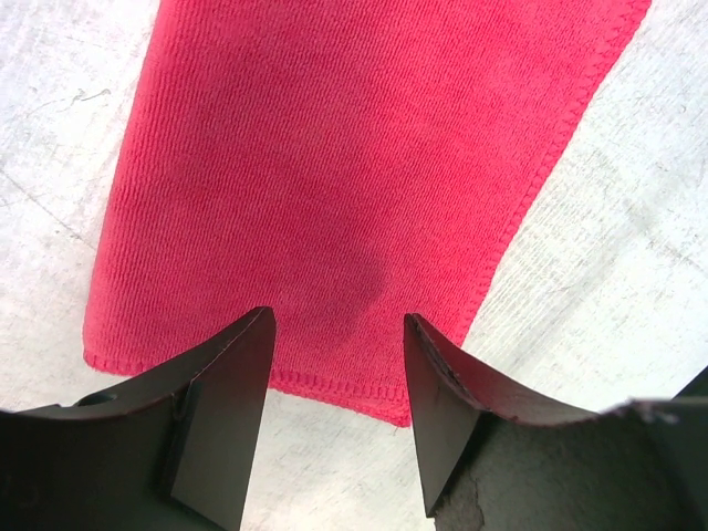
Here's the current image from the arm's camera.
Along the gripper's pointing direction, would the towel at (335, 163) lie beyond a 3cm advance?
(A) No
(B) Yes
(B)
